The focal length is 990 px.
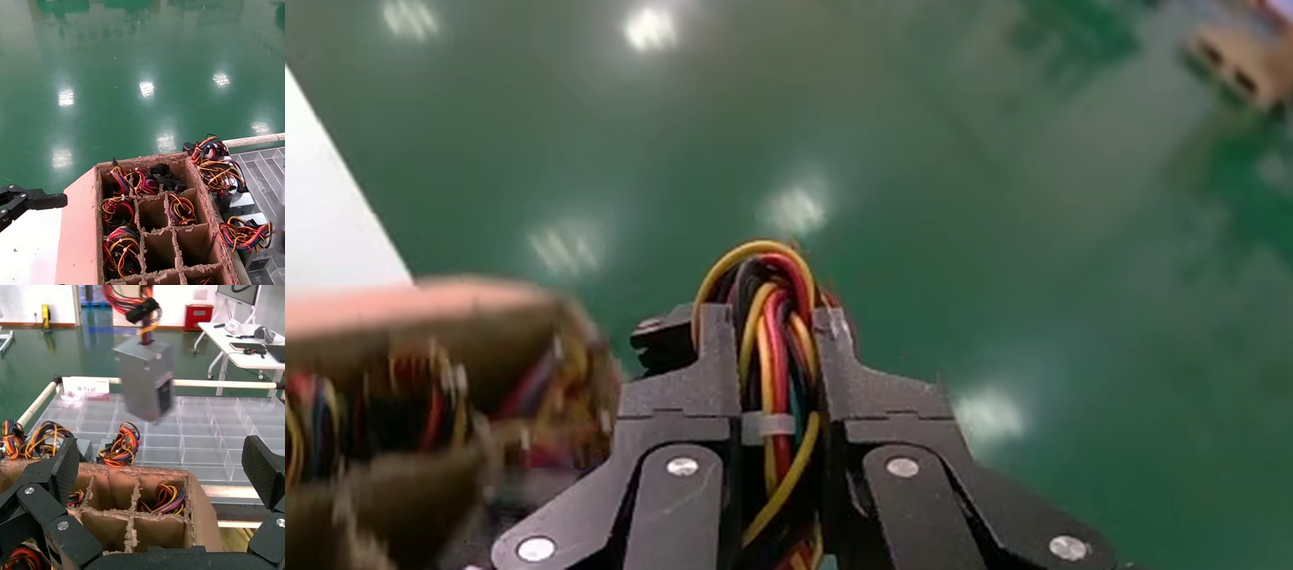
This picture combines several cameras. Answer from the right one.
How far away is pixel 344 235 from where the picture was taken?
986 mm

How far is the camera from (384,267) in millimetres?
982

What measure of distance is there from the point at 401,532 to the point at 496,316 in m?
0.152

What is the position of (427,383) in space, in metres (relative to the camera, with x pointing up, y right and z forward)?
(-0.058, -0.217, 0.573)

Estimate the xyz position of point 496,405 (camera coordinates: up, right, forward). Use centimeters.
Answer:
(-8.3, -20.1, 66.4)

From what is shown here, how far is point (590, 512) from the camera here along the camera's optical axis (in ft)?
0.347

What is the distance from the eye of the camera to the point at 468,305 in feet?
2.098

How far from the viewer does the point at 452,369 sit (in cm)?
56.2

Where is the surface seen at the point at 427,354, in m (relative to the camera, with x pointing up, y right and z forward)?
(-0.042, -0.214, 0.568)

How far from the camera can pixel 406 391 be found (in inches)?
22.92

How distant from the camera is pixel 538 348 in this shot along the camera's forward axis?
0.675 m

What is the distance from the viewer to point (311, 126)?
3.518ft

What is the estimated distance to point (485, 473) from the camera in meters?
0.575
